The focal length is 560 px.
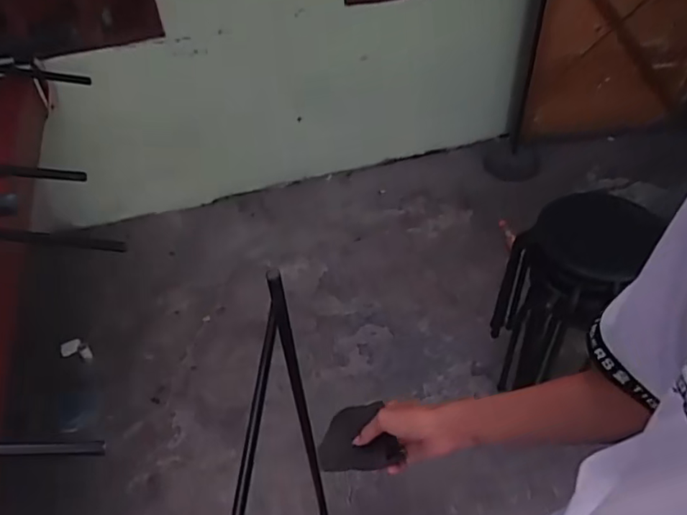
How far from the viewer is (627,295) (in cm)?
47.7

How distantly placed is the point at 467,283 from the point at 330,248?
56.8 centimetres

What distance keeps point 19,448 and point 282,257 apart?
1445 millimetres

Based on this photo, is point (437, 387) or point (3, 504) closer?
point (3, 504)

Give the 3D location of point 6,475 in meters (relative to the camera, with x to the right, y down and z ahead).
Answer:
(-0.891, 0.575, 1.490)

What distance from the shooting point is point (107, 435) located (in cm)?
167.1

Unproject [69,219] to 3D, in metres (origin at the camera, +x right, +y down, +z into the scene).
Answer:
(-1.092, -0.153, 2.249)

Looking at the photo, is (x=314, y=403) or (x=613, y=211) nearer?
(x=613, y=211)

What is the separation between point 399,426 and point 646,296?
32.7 centimetres

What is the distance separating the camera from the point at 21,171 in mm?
1352

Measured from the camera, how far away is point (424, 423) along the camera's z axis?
25.61 inches

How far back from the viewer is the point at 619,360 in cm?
50.8

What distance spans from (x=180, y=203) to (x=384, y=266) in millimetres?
1031

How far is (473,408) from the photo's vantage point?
633 mm

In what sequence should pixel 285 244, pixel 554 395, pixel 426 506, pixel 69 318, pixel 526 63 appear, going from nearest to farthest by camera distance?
pixel 554 395 → pixel 426 506 → pixel 69 318 → pixel 285 244 → pixel 526 63

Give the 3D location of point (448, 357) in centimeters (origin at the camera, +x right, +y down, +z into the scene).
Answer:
(35.7, 34.1, 191.5)

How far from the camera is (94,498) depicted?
1.60 m

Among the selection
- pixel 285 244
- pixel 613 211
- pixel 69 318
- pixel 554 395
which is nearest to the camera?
pixel 554 395

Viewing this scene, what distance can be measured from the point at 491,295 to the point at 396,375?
515 millimetres

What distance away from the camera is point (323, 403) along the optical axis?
1.82m

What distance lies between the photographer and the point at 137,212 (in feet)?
8.08

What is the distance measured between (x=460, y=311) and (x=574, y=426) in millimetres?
1493

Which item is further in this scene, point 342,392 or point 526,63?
point 526,63
